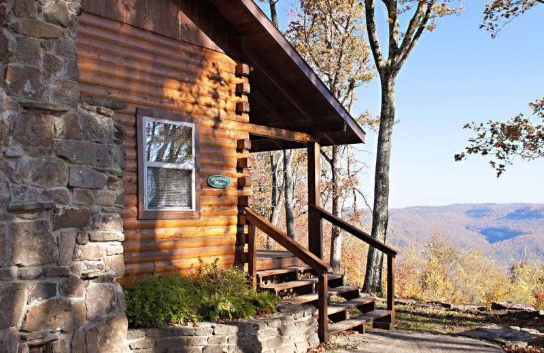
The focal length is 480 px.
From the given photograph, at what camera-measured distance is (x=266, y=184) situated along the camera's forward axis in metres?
32.2

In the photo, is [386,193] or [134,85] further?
[386,193]

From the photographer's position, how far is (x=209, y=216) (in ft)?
27.6

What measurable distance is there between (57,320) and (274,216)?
20.9m

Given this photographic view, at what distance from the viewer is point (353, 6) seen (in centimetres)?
2150

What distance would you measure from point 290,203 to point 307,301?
12.7 metres

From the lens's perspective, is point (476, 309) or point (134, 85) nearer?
point (134, 85)

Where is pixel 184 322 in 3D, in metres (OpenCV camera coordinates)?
(-1.22, 2.04, 6.69)

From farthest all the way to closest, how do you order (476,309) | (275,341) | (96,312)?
(476,309) → (275,341) → (96,312)

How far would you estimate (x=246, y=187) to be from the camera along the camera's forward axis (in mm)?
8977

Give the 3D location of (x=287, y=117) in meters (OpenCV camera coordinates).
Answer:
(0.35, -1.37, 11.04)

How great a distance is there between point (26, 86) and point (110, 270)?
2.31m

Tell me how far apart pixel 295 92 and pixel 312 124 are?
1033mm

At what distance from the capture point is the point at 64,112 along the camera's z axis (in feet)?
18.0

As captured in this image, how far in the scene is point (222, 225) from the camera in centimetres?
862

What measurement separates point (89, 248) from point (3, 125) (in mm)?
1654

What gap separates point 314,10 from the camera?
70.2 ft

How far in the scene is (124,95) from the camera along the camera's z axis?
738 cm

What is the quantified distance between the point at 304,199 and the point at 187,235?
23964 millimetres

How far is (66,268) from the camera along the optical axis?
5.34 metres

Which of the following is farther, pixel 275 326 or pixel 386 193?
pixel 386 193

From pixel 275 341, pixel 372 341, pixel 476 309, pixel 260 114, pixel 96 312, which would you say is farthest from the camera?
pixel 476 309

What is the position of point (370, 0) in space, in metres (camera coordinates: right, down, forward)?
(3.21, -5.73, 15.59)
